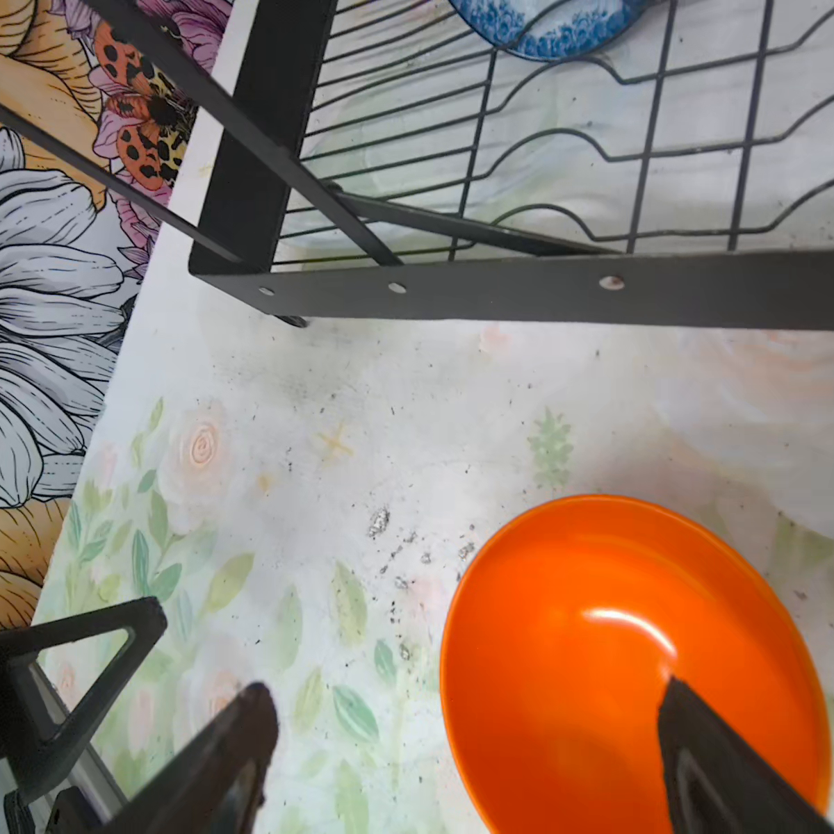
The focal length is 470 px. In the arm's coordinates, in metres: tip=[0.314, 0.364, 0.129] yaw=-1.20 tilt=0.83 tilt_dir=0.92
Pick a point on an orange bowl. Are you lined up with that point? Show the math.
Orange bowl: at (626, 650)
Spot straight below the gripper: (605, 625)
Offset right in the picture ≈ 0.008 m
Offset up in the picture ≈ -0.008 m
Picture right, in the arm's axes = (cos(yaw), sin(yaw)) = (cos(-1.20), sin(-1.20)) = (0.362, -0.932)
Picture up, in the arm's axes = (-sin(yaw), cos(yaw)) = (0.932, 0.362)
Move = offset right × picture right + offset up × picture up = 0.008 × (0.362, -0.932) + (-0.008) × (0.932, 0.362) = (-0.005, -0.010) m
New position = tip + move = (0.314, 0.364) + (-0.005, -0.010) = (0.309, 0.354) m
Distance to move = √((-0.005)² + (-0.010)²) = 0.011 m
Lined up (within 0.02 m)? 0.011 < 0.02, so yes
